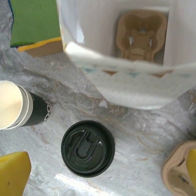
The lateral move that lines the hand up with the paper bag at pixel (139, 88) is 1.4 in to the right.
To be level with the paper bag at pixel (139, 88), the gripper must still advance 4.0 in.
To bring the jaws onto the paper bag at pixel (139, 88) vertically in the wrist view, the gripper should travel 0.2 in up.
